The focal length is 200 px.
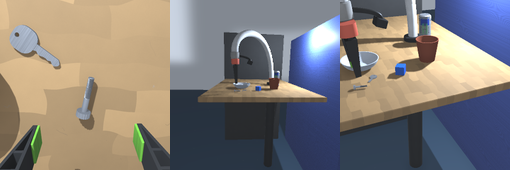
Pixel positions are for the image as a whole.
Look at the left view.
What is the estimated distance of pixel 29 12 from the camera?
0.17 meters

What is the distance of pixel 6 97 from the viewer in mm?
199

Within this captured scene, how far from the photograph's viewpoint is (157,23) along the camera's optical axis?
17.6 centimetres

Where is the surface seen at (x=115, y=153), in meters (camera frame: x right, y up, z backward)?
(0.034, -0.078, -0.224)

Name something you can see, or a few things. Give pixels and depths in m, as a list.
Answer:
- bolt [84, 110]: 0.194 m
- key [29, 43]: 0.177 m

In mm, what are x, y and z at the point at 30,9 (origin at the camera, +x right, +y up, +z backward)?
(-47, 65, -171)

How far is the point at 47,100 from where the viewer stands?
0.657ft

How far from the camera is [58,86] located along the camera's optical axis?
0.20 meters

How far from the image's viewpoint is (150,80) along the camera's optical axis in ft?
0.64

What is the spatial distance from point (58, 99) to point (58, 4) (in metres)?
0.09

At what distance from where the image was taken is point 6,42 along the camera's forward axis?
0.590 ft

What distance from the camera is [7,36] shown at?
0.18 m
